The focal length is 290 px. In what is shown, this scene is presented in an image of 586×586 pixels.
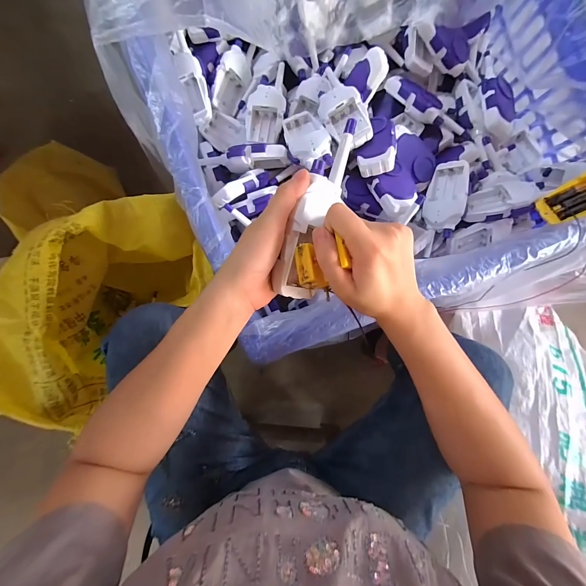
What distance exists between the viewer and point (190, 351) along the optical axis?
249 mm

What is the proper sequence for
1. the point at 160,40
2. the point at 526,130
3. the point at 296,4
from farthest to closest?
the point at 526,130 > the point at 296,4 > the point at 160,40

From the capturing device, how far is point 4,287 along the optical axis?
391 mm

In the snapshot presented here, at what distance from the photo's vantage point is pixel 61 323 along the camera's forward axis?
1.637 ft

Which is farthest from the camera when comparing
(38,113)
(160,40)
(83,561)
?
(38,113)

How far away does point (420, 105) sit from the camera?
499 millimetres

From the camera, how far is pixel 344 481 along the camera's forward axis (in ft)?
1.343

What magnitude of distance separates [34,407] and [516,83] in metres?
0.923

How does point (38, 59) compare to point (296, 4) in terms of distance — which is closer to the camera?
point (296, 4)

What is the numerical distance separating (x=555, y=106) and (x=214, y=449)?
2.417 ft

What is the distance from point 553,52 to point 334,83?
337 mm

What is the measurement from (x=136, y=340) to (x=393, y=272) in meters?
0.259

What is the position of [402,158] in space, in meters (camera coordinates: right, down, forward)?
(0.179, -0.220, 0.482)

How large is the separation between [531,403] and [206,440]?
0.522 metres

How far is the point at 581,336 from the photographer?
33.98 inches

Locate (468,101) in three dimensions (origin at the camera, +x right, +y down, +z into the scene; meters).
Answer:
(0.308, -0.336, 0.516)

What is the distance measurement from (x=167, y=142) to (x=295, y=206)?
0.743ft

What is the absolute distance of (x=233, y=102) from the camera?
54.4 centimetres

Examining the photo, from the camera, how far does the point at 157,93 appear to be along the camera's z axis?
0.371 meters

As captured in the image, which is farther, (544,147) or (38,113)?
(38,113)

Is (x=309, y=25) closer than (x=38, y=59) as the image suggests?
Yes

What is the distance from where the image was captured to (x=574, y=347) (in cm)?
60.9

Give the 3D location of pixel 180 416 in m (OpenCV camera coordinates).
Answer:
(-0.108, 0.119, 0.283)
